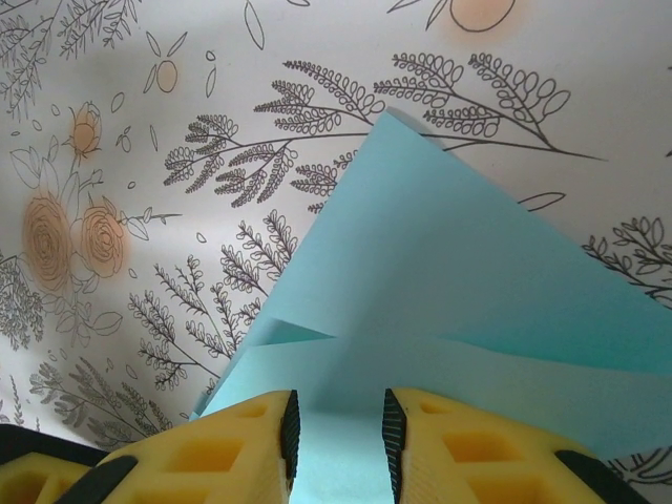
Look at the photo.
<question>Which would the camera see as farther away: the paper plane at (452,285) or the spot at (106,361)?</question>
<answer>the spot at (106,361)</answer>
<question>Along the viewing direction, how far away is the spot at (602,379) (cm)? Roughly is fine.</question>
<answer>about 7 cm</answer>
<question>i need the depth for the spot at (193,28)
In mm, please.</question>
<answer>about 113 mm</answer>
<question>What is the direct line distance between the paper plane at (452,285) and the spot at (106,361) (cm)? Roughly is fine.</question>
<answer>about 14 cm</answer>
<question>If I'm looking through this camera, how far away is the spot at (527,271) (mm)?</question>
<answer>about 75 mm</answer>
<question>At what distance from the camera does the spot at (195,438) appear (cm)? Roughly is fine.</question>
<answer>about 7 cm</answer>
